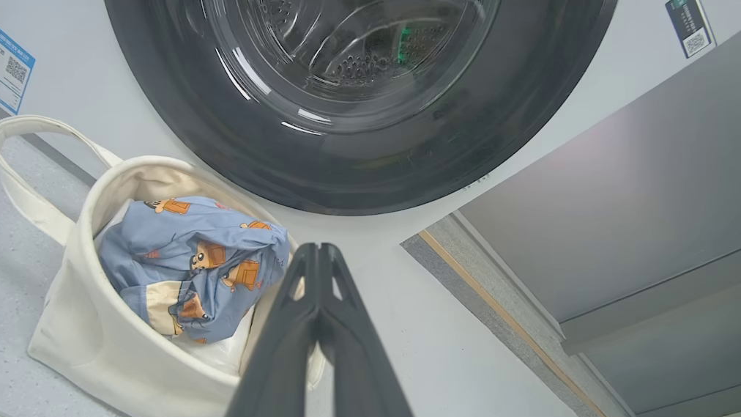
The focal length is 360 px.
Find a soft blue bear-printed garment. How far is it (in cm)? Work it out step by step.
Location: (182, 240)
Edges: (106, 232), (261, 293)
Apparent size = sqrt((261 - 106)^2 + (293 - 232)^2) = 167 px
Actual size ≈ 18.7 cm
Depth = focal length * actual size / apparent size = 360 * 18.7 / 167 = 40.3 cm
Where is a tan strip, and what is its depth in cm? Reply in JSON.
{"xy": [563, 377], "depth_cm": 150.1}
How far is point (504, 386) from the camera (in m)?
1.237
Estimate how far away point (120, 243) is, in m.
0.377
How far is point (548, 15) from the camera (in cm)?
30.9
